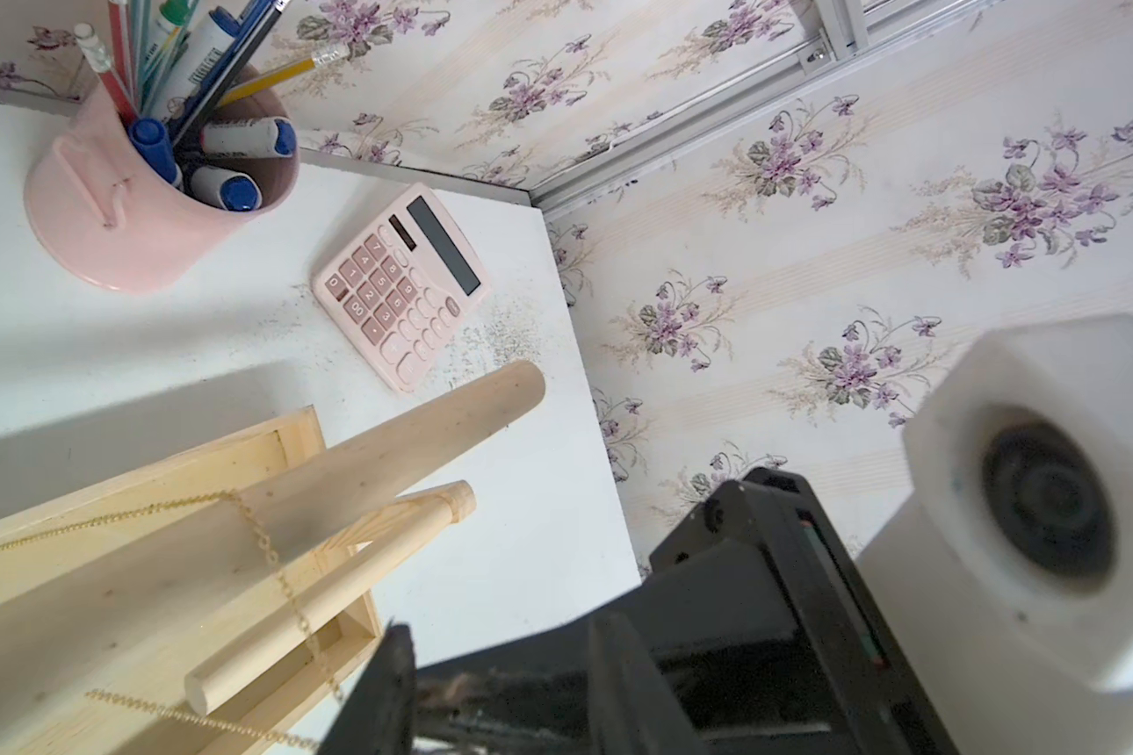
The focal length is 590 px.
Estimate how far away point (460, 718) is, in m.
0.100
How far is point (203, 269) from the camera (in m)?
0.388
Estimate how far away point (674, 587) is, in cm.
11.8
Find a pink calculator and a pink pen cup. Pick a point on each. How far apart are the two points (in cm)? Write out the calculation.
Pink calculator: pixel (402, 284), depth ≈ 50.2 cm
Pink pen cup: pixel (127, 233), depth ≈ 29.1 cm
Difference across the image ≈ 9.7 cm
Depth difference = 50.2 − 29.1 = 21.1 cm
Straight-line distance = √(difference across the image² + depth difference²) = √(9.7² + 21.1²) = 23.2 cm
